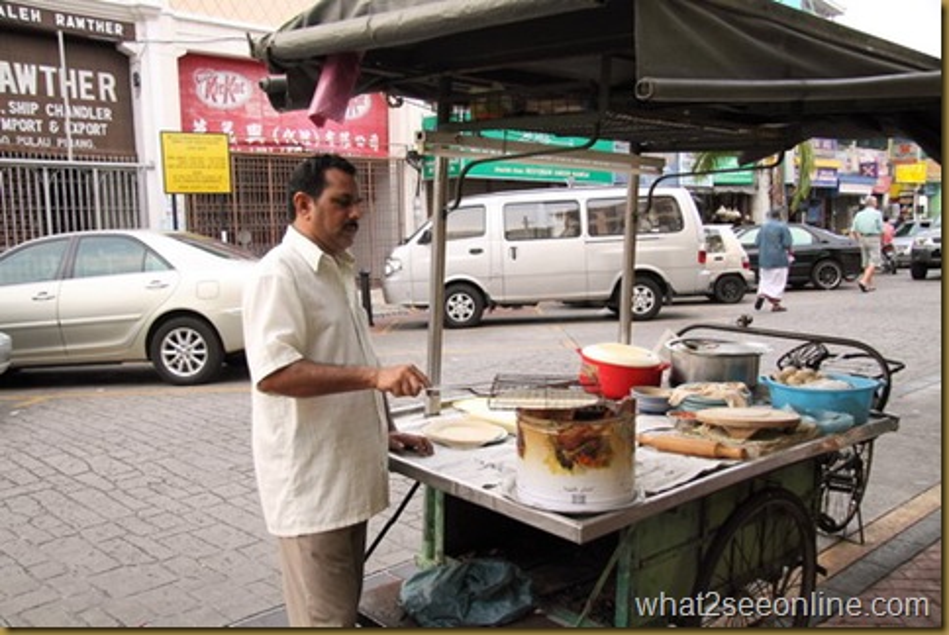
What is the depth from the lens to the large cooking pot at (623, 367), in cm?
339.5
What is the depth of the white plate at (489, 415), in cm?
325.6
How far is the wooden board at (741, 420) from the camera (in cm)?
279.9
